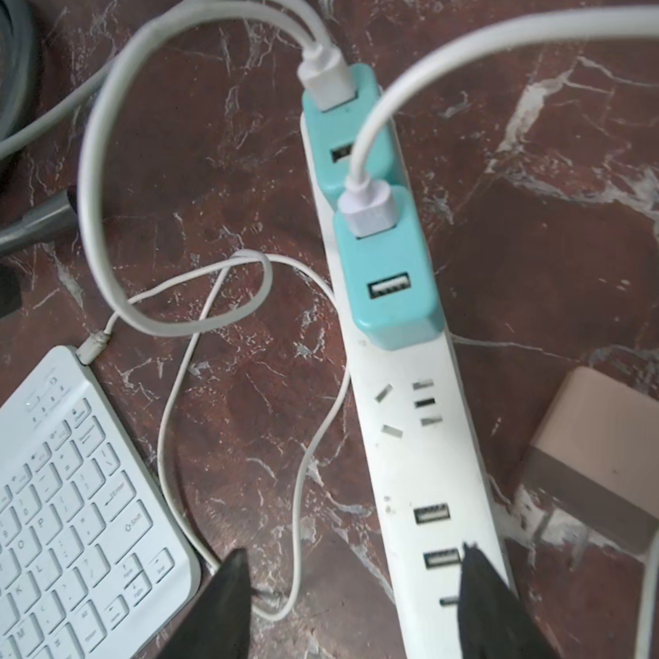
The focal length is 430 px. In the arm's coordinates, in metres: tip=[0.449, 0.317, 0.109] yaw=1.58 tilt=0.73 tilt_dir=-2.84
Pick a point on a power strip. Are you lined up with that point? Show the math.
Power strip: at (419, 452)
Spot straight below the gripper: (397, 517)
Gap right in the image ~ 0.008 m
Gap up in the image ~ 0.022 m
Image right, in the arm's axes = (cos(yaw), sin(yaw)) = (cos(1.58), sin(1.58)) = (-0.009, 1.000)
Image up, in the arm's axes = (-sin(yaw), cos(yaw)) = (-1.000, -0.009)
Move = gap right * image right + gap up * image up = 0.008 * (-0.009, 1.000) + 0.022 * (-1.000, -0.009) = (-0.022, 0.008) m
Goal = tip + move = (0.449, 0.317) + (-0.022, 0.008) = (0.427, 0.325) m
Distance to move = sqrt((-0.022)**2 + 0.008**2) = 0.023 m
Lined up (within 0.02 m)? 0.023 >= 0.02, so no
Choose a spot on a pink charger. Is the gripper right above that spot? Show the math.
Pink charger: at (609, 459)
Spot straight below the gripper: (397, 517)
Gap right in the image ~ 0.070 m
Gap up in the image ~ 0.021 m
Image right, in the arm's axes = (cos(yaw), sin(yaw)) = (cos(1.58), sin(1.58)) = (-0.009, 1.000)
Image up, in the arm's axes = (-sin(yaw), cos(yaw)) = (-1.000, -0.009)
Move = gap right * image right + gap up * image up = 0.070 * (-0.009, 1.000) + 0.021 * (-1.000, -0.009) = (-0.022, 0.070) m
Goal = tip + move = (0.449, 0.317) + (-0.022, 0.070) = (0.427, 0.387) m
Distance to move = sqrt((-0.022)**2 + 0.070**2) = 0.073 m
Lined up (within 0.02 m)? 0.073 >= 0.02, so no
